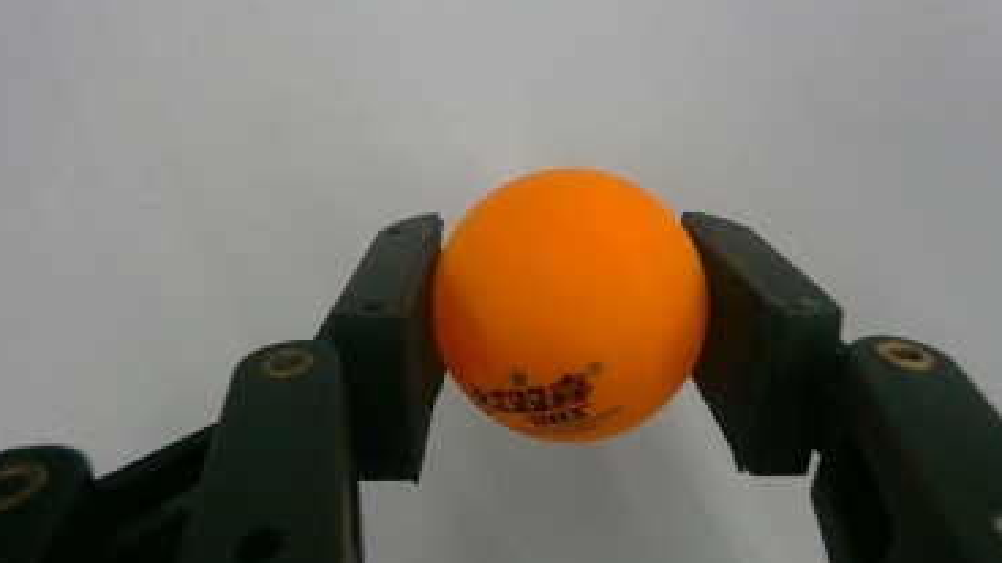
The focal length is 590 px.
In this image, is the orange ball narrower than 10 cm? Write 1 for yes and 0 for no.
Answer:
1
